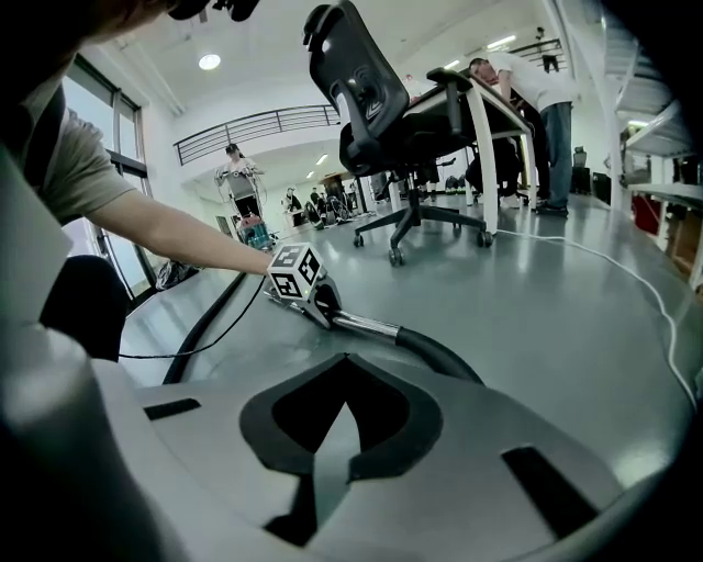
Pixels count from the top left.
Which has the larger depth value, point x=367, y=280 or the hose at x=439, y=352? -> point x=367, y=280
Range to point x=244, y=294 (cm)? Digits only. -> 73.9
Give an estimate of the distance between point x=367, y=146 and point x=305, y=304. In cm, please. Digits only. -> 56.3
Calculate the distance from point x=371, y=315 to the hose at x=439, y=352. In cm, please. Digits only. -> 19.7
Tell me the distance between point x=244, y=294 and point x=246, y=336. In cm, please. Digits only. -> 38.6
Which has the larger depth value, point x=371, y=315 or point x=367, y=146? -> point x=367, y=146
